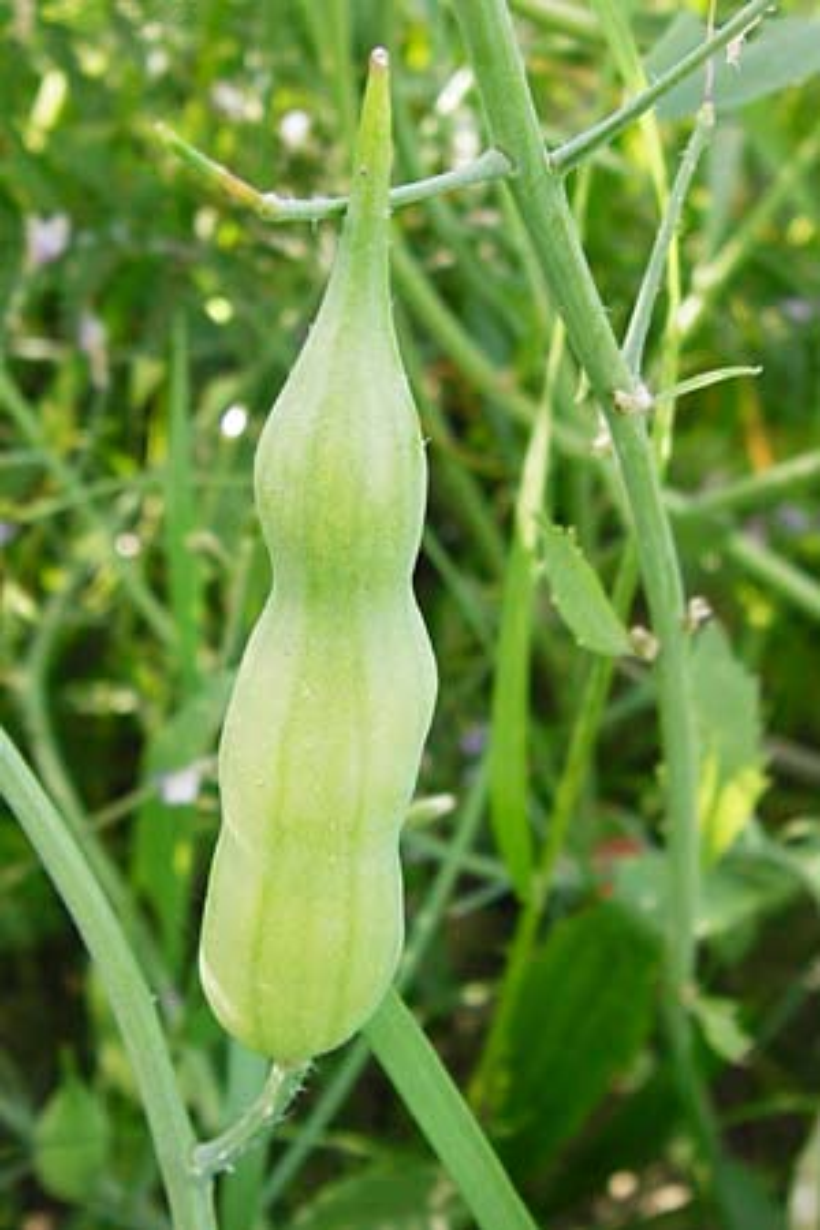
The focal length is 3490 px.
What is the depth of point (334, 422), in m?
0.19
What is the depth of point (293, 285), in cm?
32.5
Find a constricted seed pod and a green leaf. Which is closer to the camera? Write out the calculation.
Constricted seed pod: pixel (323, 668), depth ≈ 19.2 cm
Green leaf: pixel (512, 722), depth ≈ 25.2 cm
Depths: 19.2 < 25.2
Closer: constricted seed pod
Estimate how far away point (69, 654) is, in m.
0.34
